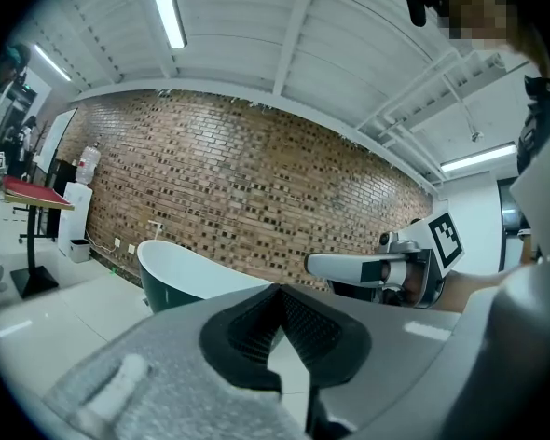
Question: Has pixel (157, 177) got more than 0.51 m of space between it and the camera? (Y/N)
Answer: Y

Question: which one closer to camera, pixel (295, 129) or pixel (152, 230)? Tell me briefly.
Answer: Between pixel (295, 129) and pixel (152, 230), the lens is nearest to pixel (152, 230).

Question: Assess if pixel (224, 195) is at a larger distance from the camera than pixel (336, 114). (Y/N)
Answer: N

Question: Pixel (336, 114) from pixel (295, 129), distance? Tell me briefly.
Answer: The straight-line distance between pixel (336, 114) and pixel (295, 129) is 0.79 m.

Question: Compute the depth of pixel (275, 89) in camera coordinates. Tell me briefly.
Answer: Along the camera's viewing axis, pixel (275, 89) is 1.35 m out.

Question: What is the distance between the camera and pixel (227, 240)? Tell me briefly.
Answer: In camera coordinates, pixel (227, 240) has a depth of 1.31 m.

